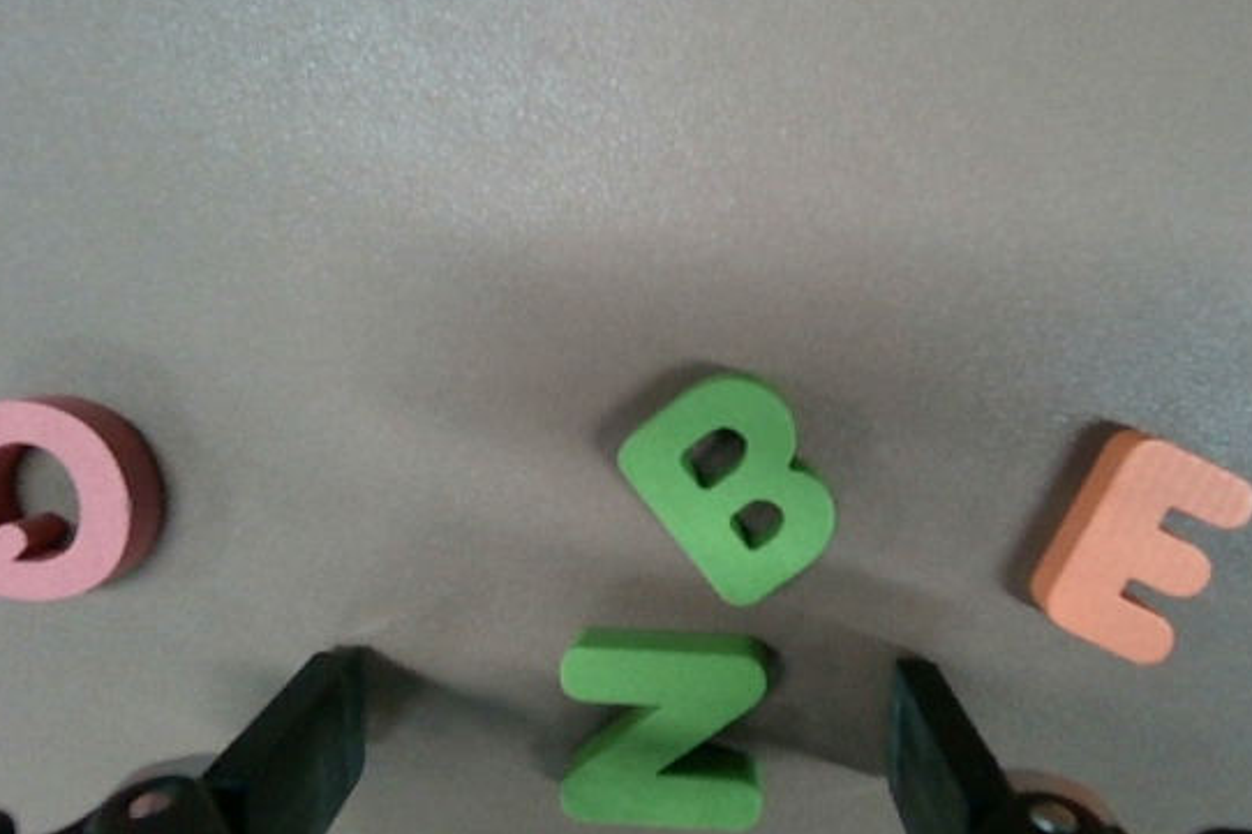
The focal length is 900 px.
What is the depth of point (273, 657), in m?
0.145
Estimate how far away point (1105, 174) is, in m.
0.129
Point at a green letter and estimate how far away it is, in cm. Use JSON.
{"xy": [666, 731], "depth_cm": 13.7}
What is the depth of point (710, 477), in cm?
13.5
